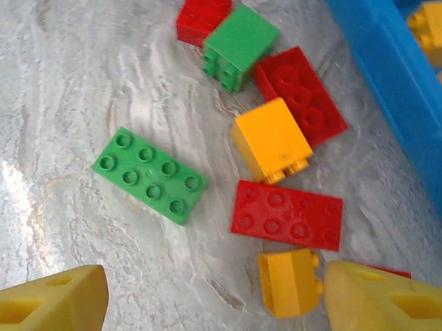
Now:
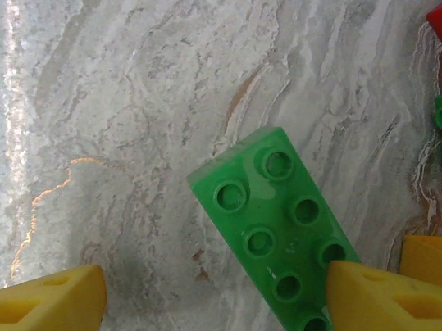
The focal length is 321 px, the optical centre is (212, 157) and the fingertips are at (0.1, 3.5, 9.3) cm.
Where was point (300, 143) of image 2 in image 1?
[149, 122]
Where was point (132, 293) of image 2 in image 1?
[104, 234]
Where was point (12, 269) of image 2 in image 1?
[40, 250]
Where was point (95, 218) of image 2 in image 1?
[69, 206]
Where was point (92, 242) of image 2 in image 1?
[72, 218]
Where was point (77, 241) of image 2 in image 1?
[65, 221]
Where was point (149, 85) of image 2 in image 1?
[66, 135]
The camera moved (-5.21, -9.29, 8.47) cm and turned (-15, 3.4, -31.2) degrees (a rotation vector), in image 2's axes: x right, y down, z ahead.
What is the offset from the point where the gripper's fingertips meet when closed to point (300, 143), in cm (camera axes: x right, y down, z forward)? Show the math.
Same point in image 1: (149, 122)
Lens distortion: small
Corrected for the turn = (149, 122) rotated by (15, -3.4, 31.2) degrees = (178, -1)
Shift in y = -1 − 143 = -144 px
Pixels from centre = -1 − 157 = -158 px
Depth = (focal length × move down − pixels from centre × move ahead) / shift = (321 × (-9.29) − (-158) × 8.47) / (-144) = (-2982.09 − (-1338.26)) / (-144) = -1643.83 / (-144) = 11.4 cm
Right of the camera = (x − centre x) × depth / focal length = (300 − 212) × 11.4 / 321 = 3.1 cm
Down from the camera = (y − centre y) × depth / focal length = (143 − 157) × 11.4 / 321 = -0.5 cm
Offset = (right, down, depth) − fingertips = (3.1, -0.5, 11.4) − (0.1, 3.5, 9.3) = (3.0, -4.0, 2.1) cm
Between the fingers? no
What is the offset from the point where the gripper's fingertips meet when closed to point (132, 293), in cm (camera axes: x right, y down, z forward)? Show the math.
Same point in image 1: (104, 234)
Lens distortion: small
Corrected for the turn = (104, 234) rotated by (15, -3.4, 31.2) degrees = (81, 80)
Shift in y = 80 − 293 = -213 px
Pixels from centre = 80 − 157 = -77 px
Depth = (focal length × move down − pixels from centre × move ahead) / shift = (321 × (-9.29) − (-77) × 8.47) / (-213) = (-2982.09 − (-652.19)) / (-213) = -2329.9 / (-213) = 10.9 cm
Right of the camera = (x − centre x) × depth / focal length = (132 − 212) × 10.9 / 321 = -2.7 cm
Down from the camera = (y − centre y) × depth / focal length = (293 − 157) × 10.9 / 321 = 4.6 cm
Offset = (right, down, depth) − fingertips = (-2.7, 4.6, 10.9) − (0.1, 3.5, 9.3) = (-2.8, 1.1, 1.6) cm
Between the fingers? maybe
